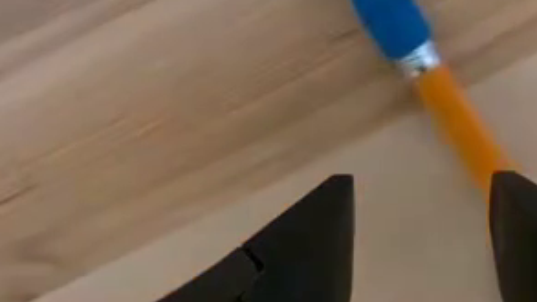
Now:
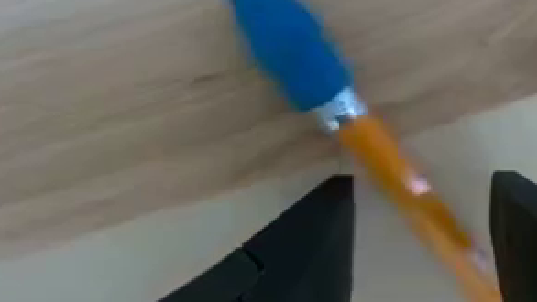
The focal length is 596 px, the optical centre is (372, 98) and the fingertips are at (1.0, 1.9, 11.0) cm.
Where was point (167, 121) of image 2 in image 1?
[310, 80]
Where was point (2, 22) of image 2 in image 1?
[171, 18]
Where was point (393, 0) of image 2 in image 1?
out of view
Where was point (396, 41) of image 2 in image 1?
out of view
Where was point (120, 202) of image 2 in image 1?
[273, 162]
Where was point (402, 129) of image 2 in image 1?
[502, 61]
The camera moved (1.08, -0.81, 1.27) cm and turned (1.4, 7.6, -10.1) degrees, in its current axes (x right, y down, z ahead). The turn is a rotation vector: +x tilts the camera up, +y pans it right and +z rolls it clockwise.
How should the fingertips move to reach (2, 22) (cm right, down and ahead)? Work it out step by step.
Same point in image 1: (171, 18)
Lens distortion: small
Corrected for the turn = (171, 18) rotated by (-1.4, -7.6, 10.1) degrees = (97, -14)
Disparity in x = 97 - 2 = 95 px
Pixels from centre = 97 - 372 = -275 px
Depth = (focal length * move right - pixels from centre * move ahead) / disparity = (596 * 1.08 - (-275) * 1.27) / 95 = (643.68 - (-349.25)) / 95 = 992.93 / 95 = 10.5 cm
Right of the camera = (x - centre x) * depth / focal length = (2 - 372) * 10.5 / 596 = -6.5 cm
Down from the camera = (y - centre y) * depth / focal length = (22 - 98) * 10.5 / 596 = -1.3 cm
From the fingertips = (right, down, depth) - fingertips = (-6.5, -1.3, 10.5) - (1.0, 1.9, 11.0) = (-7.5, -3.2, -0.5) cm
Between the fingers? no
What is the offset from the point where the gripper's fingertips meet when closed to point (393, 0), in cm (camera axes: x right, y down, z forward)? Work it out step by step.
Same point in image 1: out of view, so can't triangulate
Depth by eye: about 10.6 cm
Right of the camera = (x - centre x) * depth / focal length = (393 - 372) * 10.6 / 596 = 0.4 cm
Down from the camera = (y - centre y) * depth / focal length = (0 - 98) * 10.6 / 596 = -1.7 cm
From the fingertips = (right, down, depth) - fingertips = (0.4, -1.7, 10.6) - (1.0, 1.9, 11.0) = (-0.6, -3.6, -0.4) cm
Between the fingers? no
